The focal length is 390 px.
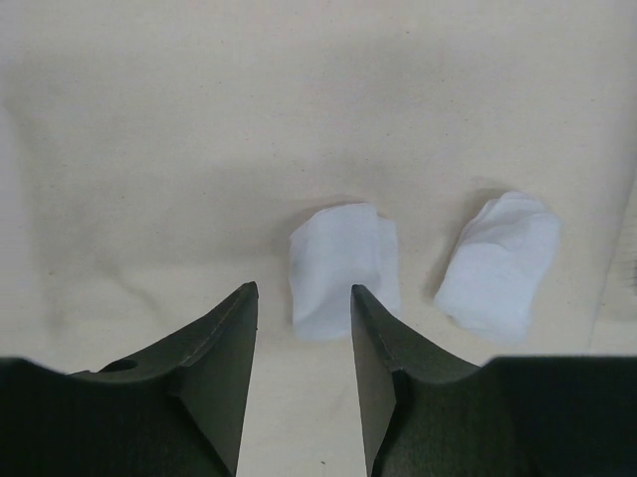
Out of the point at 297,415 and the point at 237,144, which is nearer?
the point at 237,144

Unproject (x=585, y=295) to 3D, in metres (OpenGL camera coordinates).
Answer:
(0.145, -0.029, -0.212)

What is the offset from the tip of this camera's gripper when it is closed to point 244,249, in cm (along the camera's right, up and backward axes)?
(-3.0, 1.6, -3.6)

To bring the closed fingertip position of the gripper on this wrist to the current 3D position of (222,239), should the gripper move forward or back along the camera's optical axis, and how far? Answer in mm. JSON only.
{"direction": "forward", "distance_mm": 34}

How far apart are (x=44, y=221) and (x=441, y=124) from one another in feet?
0.599

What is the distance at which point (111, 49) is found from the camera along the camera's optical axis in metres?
0.152

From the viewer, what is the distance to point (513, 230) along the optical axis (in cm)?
18.5

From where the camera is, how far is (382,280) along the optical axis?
198 mm

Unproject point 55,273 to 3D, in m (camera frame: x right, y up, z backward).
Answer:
(-0.125, -0.014, -0.181)

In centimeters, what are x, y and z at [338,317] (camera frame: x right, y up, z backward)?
(0.9, -3.8, -20.2)

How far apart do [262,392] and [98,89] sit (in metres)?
0.166

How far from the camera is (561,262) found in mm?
203

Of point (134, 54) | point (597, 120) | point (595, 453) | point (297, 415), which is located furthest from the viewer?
point (297, 415)

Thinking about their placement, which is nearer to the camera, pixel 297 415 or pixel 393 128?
pixel 393 128

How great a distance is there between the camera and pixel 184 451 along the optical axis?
0.072 metres

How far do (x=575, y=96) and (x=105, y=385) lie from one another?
20.9 cm

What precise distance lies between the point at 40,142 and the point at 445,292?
19.7 cm

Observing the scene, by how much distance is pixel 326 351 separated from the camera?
20.9cm

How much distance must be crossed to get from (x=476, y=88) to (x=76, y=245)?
0.635 feet

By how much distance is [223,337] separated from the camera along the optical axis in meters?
0.098

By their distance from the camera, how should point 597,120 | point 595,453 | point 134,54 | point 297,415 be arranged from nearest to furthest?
1. point 595,453
2. point 134,54
3. point 597,120
4. point 297,415

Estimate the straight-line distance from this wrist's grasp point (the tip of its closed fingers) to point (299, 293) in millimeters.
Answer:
47

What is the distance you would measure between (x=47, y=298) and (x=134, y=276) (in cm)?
4.4

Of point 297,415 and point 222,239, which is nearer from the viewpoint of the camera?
point 222,239

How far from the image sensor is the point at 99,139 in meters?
0.163

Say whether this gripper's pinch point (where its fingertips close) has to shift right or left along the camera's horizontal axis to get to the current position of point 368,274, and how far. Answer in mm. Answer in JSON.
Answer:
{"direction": "right", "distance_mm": 30}

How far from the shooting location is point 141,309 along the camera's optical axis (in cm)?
19.1
